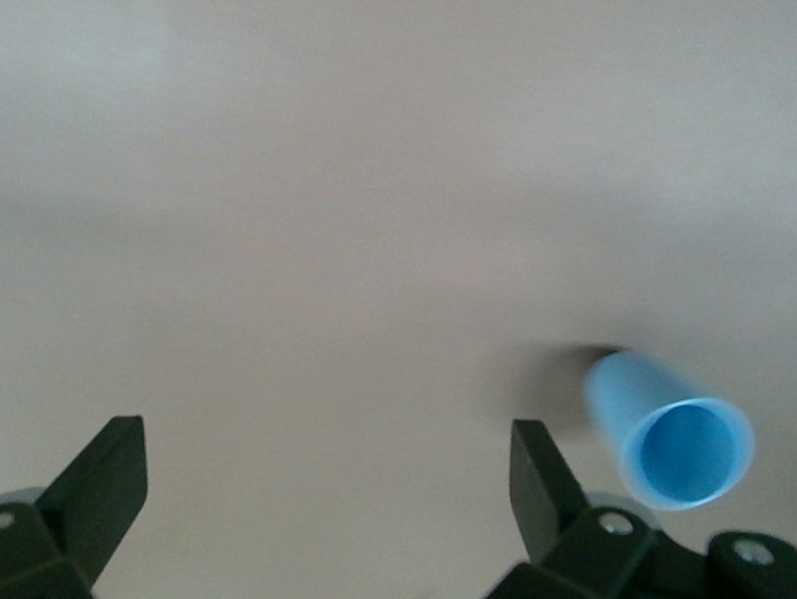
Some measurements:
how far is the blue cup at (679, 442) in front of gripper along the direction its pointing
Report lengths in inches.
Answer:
~9.7 in
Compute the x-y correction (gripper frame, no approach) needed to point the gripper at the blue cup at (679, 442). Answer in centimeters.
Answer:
right: 22.2 cm, then down: 11.0 cm
